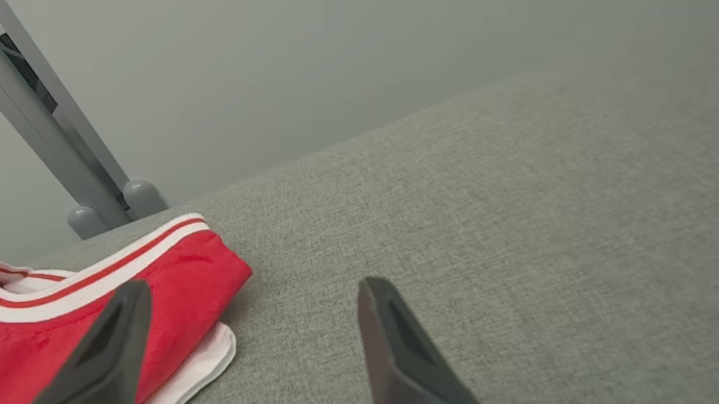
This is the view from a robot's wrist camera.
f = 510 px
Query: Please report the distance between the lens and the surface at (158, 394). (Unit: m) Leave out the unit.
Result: 0.17
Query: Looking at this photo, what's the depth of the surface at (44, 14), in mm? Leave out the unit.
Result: 434
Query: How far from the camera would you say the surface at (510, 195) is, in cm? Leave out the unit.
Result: 22
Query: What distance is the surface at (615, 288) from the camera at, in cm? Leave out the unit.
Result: 18
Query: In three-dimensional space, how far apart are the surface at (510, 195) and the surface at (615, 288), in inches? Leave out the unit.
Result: 2
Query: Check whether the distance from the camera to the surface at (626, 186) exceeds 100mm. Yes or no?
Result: Yes.
